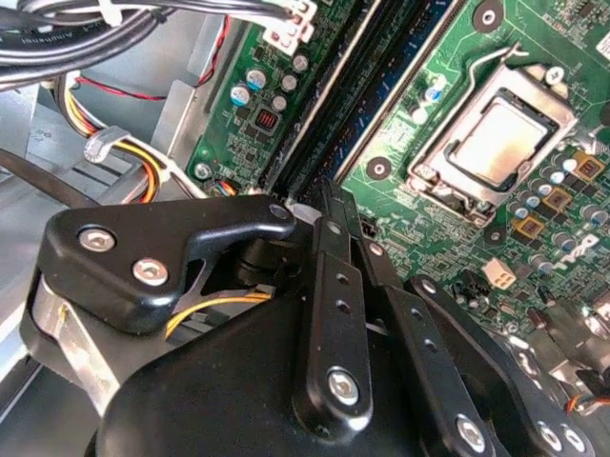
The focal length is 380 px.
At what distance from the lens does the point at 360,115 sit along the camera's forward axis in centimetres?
16.3

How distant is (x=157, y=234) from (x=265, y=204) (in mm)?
40

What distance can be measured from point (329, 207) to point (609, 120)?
0.451 ft

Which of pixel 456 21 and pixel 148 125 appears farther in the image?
pixel 148 125

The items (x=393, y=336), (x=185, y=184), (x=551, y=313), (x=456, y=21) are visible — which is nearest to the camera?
(x=393, y=336)

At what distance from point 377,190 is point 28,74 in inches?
5.66

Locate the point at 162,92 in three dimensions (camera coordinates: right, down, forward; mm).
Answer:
(-67, -63, 179)

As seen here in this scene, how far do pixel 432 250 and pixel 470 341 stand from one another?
0.108 m

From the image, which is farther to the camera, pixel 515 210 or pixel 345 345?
pixel 515 210

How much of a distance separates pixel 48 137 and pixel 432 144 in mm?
168

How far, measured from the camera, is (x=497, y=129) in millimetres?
166

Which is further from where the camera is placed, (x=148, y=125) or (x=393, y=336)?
(x=148, y=125)

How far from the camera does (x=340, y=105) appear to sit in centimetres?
16.4

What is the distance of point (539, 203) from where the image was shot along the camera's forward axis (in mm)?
184

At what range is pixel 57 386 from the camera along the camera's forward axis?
7.05 inches

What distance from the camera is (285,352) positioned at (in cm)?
7.5

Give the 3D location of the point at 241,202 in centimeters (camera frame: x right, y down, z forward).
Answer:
(-1.8, -0.7, 11.1)

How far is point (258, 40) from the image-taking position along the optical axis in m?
0.151

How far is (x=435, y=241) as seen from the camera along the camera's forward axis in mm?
203

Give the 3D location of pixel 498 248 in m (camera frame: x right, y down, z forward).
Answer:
(0.106, 0.013, 0.204)

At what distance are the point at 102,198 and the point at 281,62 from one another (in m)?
0.086

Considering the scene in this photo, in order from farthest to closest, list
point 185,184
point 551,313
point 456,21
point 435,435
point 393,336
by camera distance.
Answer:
point 551,313 → point 185,184 → point 456,21 → point 393,336 → point 435,435

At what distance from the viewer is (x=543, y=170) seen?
176mm
